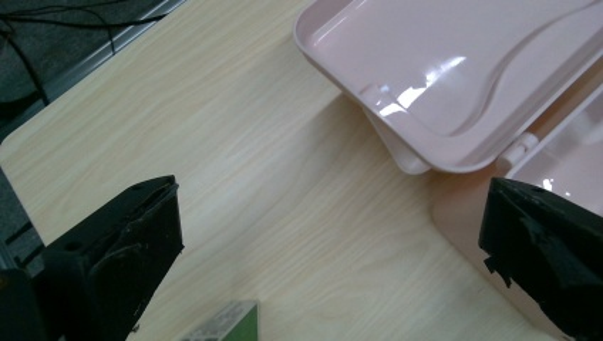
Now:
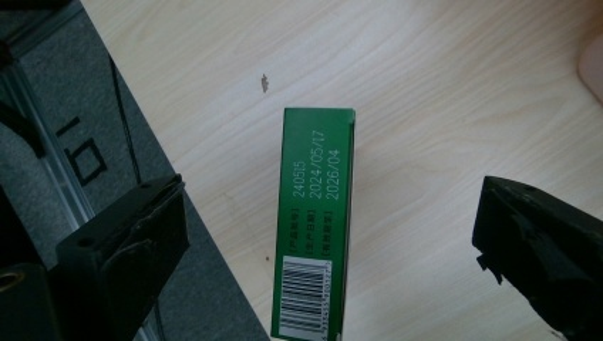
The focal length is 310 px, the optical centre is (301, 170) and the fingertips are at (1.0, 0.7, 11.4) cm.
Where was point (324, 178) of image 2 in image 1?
out of view
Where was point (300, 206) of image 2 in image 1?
out of view
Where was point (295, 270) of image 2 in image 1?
out of view
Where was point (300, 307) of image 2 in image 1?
out of view
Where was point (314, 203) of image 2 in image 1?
out of view
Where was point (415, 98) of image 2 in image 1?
[309, 252]
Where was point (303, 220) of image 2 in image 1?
out of view
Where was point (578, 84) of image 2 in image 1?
[435, 230]
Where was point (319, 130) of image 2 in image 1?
out of view
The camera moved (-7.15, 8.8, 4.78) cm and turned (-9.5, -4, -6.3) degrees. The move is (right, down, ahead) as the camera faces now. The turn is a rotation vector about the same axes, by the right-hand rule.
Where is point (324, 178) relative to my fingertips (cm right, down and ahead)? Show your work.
Same point in image 1: out of view, so can't triangulate
Estimated depth: about 11.9 cm
Right of the camera = (x - centre x) * depth / focal length = (324 - 301) * 11.9 / 310 = 0.9 cm
Down from the camera = (y - centre y) * depth / focal length = (178 - 170) * 11.9 / 310 = 0.3 cm
From the fingertips = (right, down, depth) - fingertips = (0.9, 0.3, 11.9) - (1.0, 0.7, 11.4) = (-0.1, -0.4, 0.5) cm
Is that point where the fingertips would close? maybe
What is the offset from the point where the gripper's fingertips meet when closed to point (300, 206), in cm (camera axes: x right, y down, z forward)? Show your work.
Same point in image 1: out of view, so can't triangulate
Estimated depth: about 12.0 cm
Right of the camera = (x - centre x) * depth / focal length = (300 - 301) * 12.0 / 310 = 0.0 cm
Down from the camera = (y - centre y) * depth / focal length = (206 - 170) * 12.0 / 310 = 1.4 cm
From the fingertips = (right, down, depth) - fingertips = (0.0, 1.4, 12.0) - (1.0, 0.7, 11.4) = (-1.0, 0.7, 0.6) cm
Is that point where the fingertips would close? yes
